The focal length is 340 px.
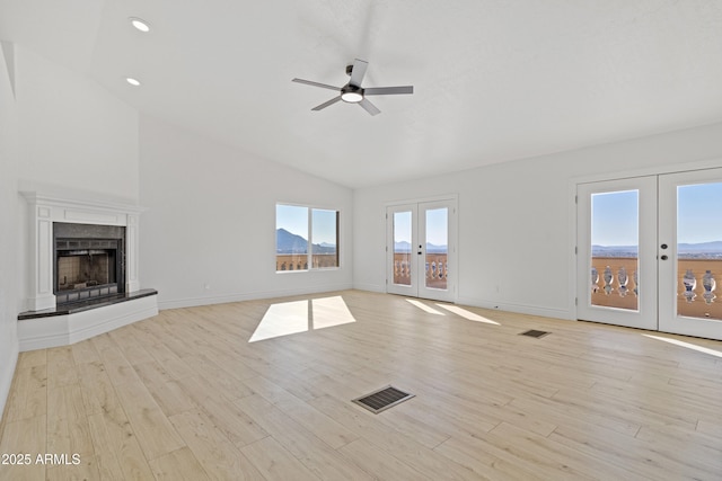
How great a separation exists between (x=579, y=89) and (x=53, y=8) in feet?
17.6

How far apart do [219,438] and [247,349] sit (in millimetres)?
1704

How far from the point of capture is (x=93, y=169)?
474cm

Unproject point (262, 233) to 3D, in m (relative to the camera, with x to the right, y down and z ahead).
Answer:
(-2.03, -0.14, 6.89)

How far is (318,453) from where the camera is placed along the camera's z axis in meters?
1.81

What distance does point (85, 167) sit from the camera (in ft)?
15.2

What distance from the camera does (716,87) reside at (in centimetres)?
326

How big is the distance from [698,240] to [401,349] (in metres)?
3.87

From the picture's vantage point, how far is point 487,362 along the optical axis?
322 cm

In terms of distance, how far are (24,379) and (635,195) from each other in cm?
695

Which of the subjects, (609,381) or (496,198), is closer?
(609,381)

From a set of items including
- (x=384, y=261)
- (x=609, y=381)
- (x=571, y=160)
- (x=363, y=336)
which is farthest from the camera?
(x=384, y=261)

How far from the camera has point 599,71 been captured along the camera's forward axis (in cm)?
319

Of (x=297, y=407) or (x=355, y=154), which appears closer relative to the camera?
(x=297, y=407)

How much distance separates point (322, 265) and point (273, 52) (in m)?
5.13

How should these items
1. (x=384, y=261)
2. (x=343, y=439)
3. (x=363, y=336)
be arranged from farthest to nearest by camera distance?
(x=384, y=261), (x=363, y=336), (x=343, y=439)

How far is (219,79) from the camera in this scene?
421cm

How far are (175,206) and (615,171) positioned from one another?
22.4 feet

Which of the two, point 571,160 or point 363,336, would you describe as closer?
point 363,336

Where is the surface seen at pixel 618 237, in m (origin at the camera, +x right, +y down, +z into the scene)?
(3.58, -0.05, 4.66)

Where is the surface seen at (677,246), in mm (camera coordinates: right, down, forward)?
(3960, 71, 4199)

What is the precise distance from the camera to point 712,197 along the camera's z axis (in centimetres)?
399

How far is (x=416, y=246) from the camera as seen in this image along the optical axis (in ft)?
23.4
